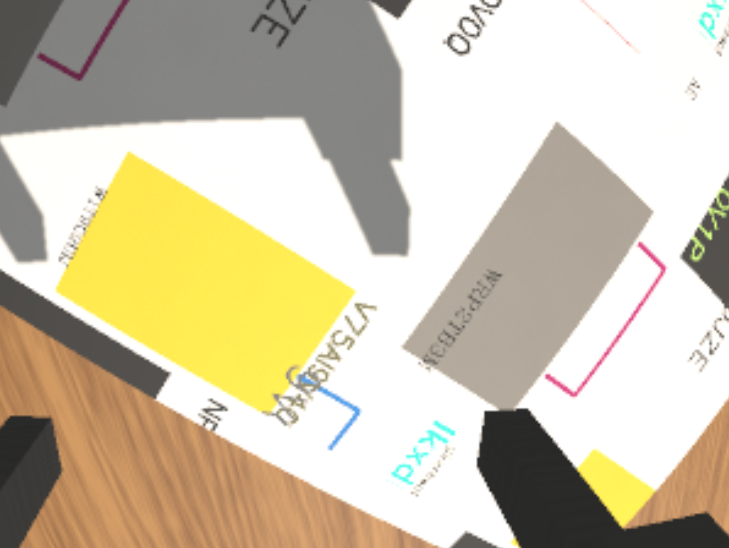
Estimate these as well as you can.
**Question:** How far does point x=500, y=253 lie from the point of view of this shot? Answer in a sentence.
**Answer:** Along the camera's viewing axis, point x=500, y=253 is 162 mm out.

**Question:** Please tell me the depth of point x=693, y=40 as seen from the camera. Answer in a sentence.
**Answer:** Point x=693, y=40 has a depth from the camera of 154 mm.

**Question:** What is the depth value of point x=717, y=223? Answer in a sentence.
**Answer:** The camera is separated from point x=717, y=223 by 171 mm.

